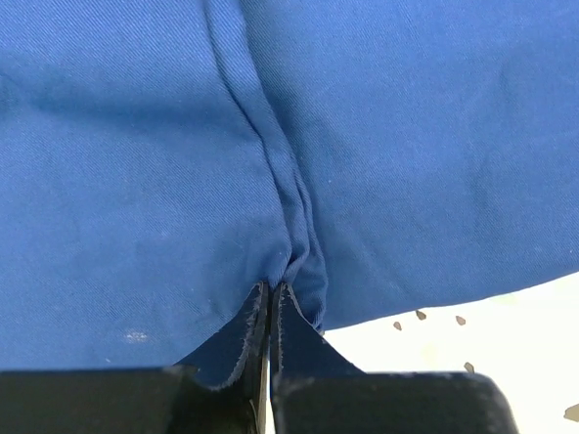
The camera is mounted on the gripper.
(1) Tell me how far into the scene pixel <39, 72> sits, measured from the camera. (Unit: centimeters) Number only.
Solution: 10.5
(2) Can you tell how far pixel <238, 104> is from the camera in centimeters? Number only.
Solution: 11.5
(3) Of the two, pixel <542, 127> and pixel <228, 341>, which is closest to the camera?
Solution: pixel <228, 341>
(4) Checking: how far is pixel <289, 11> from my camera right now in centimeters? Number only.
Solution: 12.7
